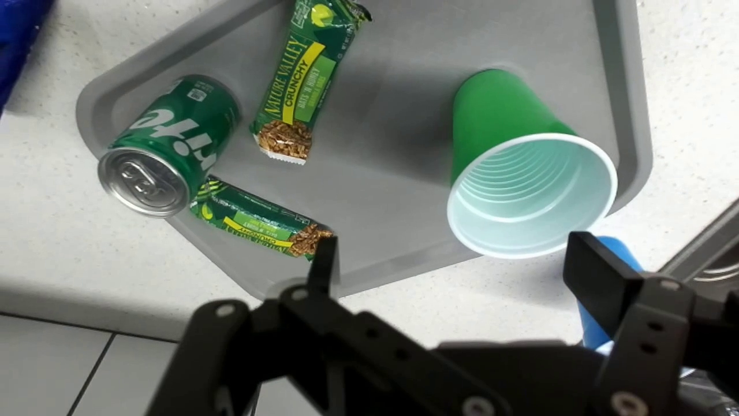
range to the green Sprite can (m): 0.245
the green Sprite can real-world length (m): 0.109
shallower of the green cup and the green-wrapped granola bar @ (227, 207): green cup
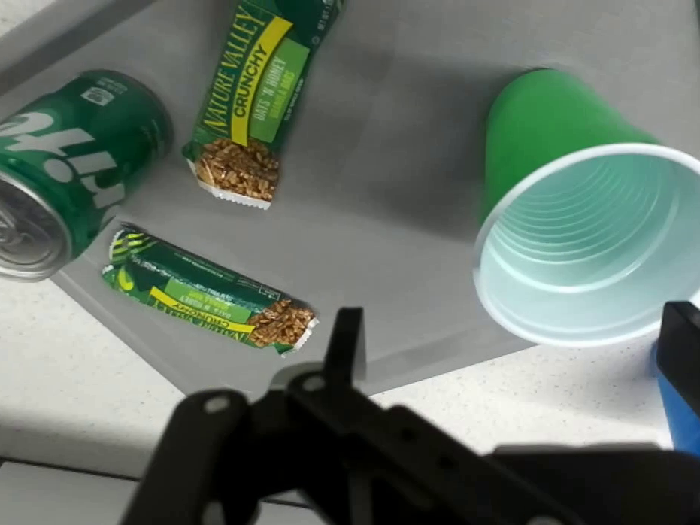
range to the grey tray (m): 0.344
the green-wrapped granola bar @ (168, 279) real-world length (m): 0.134
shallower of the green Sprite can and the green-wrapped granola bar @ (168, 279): green Sprite can
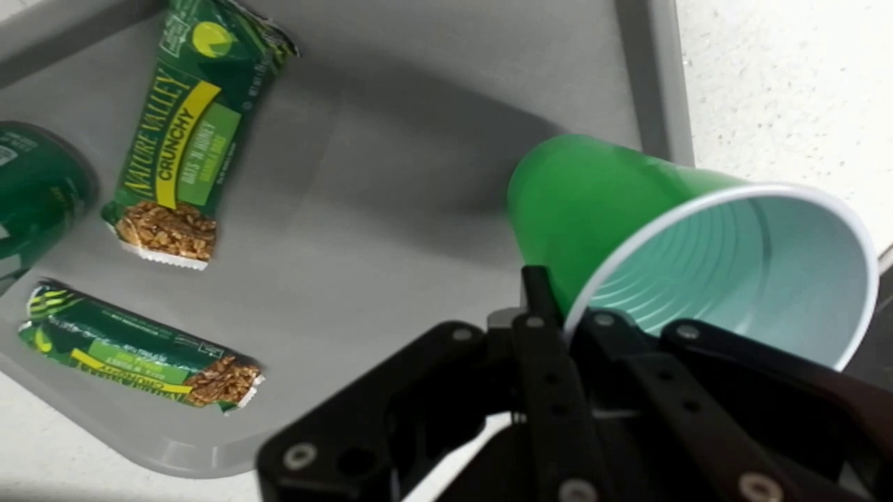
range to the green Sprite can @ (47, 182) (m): 0.224
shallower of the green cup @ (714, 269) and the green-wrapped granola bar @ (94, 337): green cup
